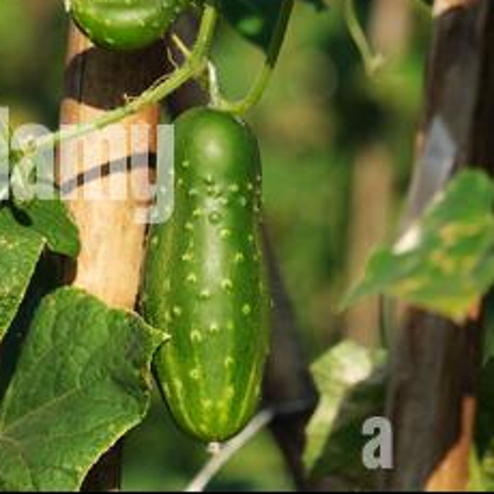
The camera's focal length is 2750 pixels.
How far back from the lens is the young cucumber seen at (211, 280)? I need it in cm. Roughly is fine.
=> 99 cm.
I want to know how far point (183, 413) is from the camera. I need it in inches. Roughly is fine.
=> 39 in.
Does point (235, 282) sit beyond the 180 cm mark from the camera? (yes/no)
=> No.
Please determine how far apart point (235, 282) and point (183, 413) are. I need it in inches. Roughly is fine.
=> 2 in.
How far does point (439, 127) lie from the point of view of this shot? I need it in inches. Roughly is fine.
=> 36 in.
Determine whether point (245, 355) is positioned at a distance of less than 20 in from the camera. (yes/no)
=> No.
